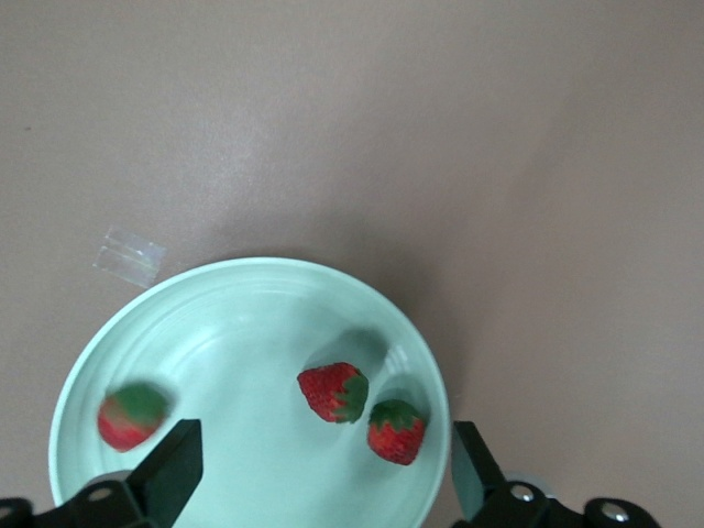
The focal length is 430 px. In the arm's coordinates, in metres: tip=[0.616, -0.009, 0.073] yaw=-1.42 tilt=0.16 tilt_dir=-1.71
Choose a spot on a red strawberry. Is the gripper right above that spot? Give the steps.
Red strawberry: at (336, 389)
Where the gripper would land: (317, 372)
Offset right in the picture ≈ 0.008 m
Offset up in the picture ≈ -0.006 m
Picture right, in the arm's axes = (cos(yaw), sin(yaw)) = (cos(-1.42), sin(-1.42)) = (0.150, -0.989)
Picture up, in the arm's axes = (-sin(yaw), cos(yaw)) = (0.989, 0.150)
Move = offset right · picture right + offset up · picture up = 0.008 · (0.150, -0.989) + (-0.006) · (0.989, 0.150) = (-0.005, -0.009) m
New position = tip + move = (0.616, -0.009) + (-0.005, -0.009) = (0.611, -0.018) m
Length of the move = √((-0.005)² + (-0.009)²) = 0.010 m
Lined up (within 0.02 m)? 0.010 < 0.02, so yes
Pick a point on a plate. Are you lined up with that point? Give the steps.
Plate: at (226, 334)
Where the gripper would land: (317, 372)
Offset right in the picture ≈ -0.048 m
Offset up in the picture ≈ 0.018 m
Picture right, in the arm's axes = (cos(yaw), sin(yaw)) = (cos(-1.42), sin(-1.42)) = (0.150, -0.989)
Picture up, in the arm's axes = (-sin(yaw), cos(yaw)) = (0.989, 0.150)
Move = offset right · picture right + offset up · picture up = -0.048 · (0.150, -0.989) + 0.018 · (0.989, 0.150) = (0.011, 0.050) m
New position = tip + move = (0.616, -0.009) + (0.011, 0.050) = (0.627, 0.041) m
Length of the move = √(0.011² + 0.050²) = 0.051 m
Lined up (within 0.02 m)? 0.051 ≥ 0.02, so no
